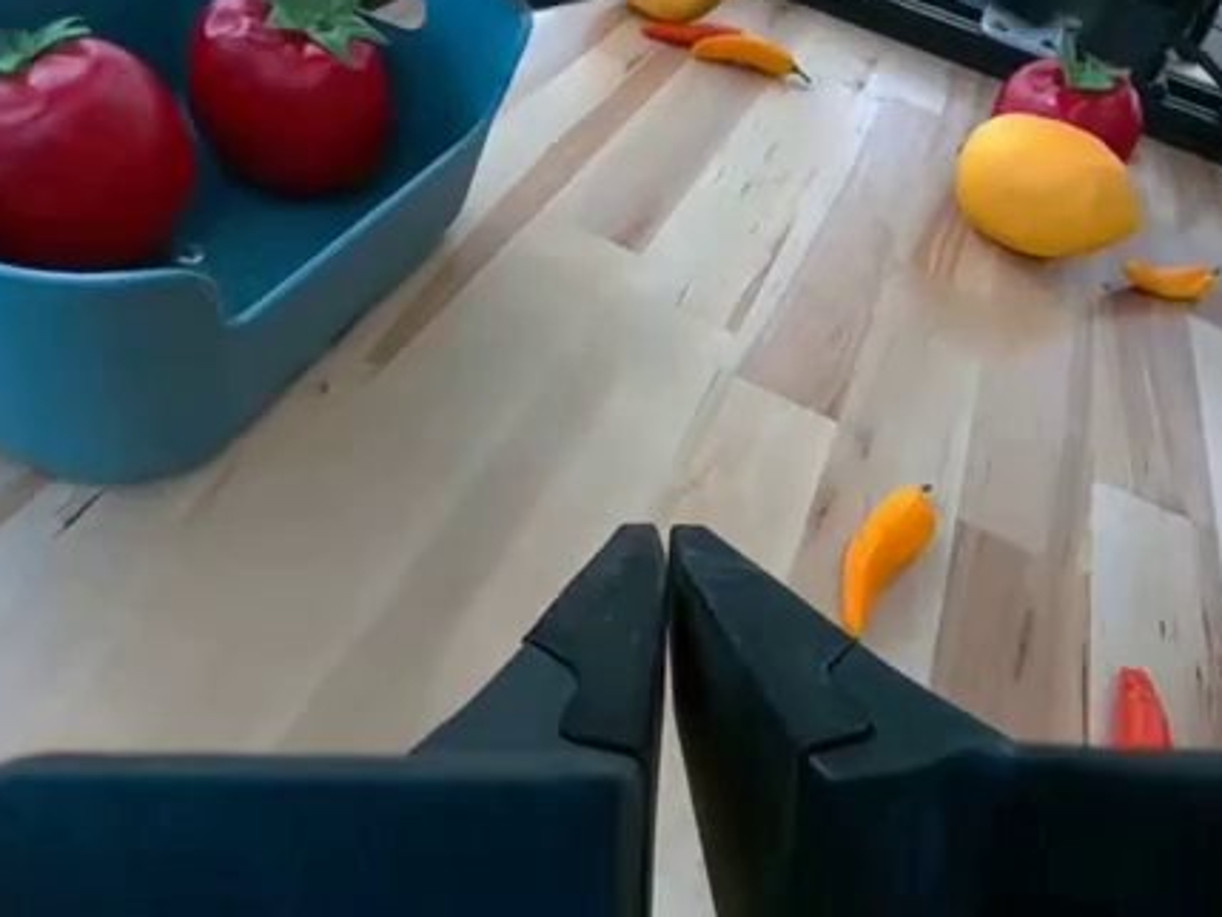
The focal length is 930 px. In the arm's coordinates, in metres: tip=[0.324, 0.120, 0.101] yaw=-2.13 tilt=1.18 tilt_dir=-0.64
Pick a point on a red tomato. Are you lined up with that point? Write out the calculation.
Red tomato: at (52, 135)
Spot straight below the gripper: (535, 910)
Gap right in the picture ≈ -0.141 m
Gap up in the picture ≈ 0.154 m
Picture right, in the arm's axes = (cos(yaw), sin(yaw)) = (cos(-2.13), sin(-2.13)) = (-0.531, -0.848)
Picture up, in the arm's axes = (-sin(yaw), cos(yaw)) = (0.848, -0.531)
Move = gap right * picture right + gap up * picture up = -0.141 * (-0.531, -0.848) + 0.154 * (0.848, -0.531) = (0.205, 0.038) m
Target = tip + move = (0.324, 0.120) + (0.205, 0.038) = (0.529, 0.158) m
Length of the move = sqrt(0.205^2 + 0.038^2) = 0.208 m
Lined up (within 0.02 m)? 0.208 >= 0.02, so no
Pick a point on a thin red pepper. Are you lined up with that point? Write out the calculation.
Thin red pepper: at (1140, 721)
Spot straight below the gripper: (535, 910)
Gap right in the picture ≈ 0.158 m
Gap up in the picture ≈ 0.053 m
Picture right, in the arm's axes = (cos(yaw), sin(yaw)) = (cos(-2.13), sin(-2.13)) = (-0.531, -0.848)
Picture up, in the arm's axes = (-sin(yaw), cos(yaw)) = (0.848, -0.531)
Move = gap right * picture right + gap up * picture up = 0.158 * (-0.531, -0.848) + 0.053 * (0.848, -0.531) = (-0.039, -0.162) m
Target = tip + move = (0.324, 0.120) + (-0.039, -0.162) = (0.285, -0.042) m
Length of the move = sqrt((-0.039)^2 + (-0.162)^2) = 0.167 m
Lined up (within 0.02 m)? 0.167 >= 0.02, so no
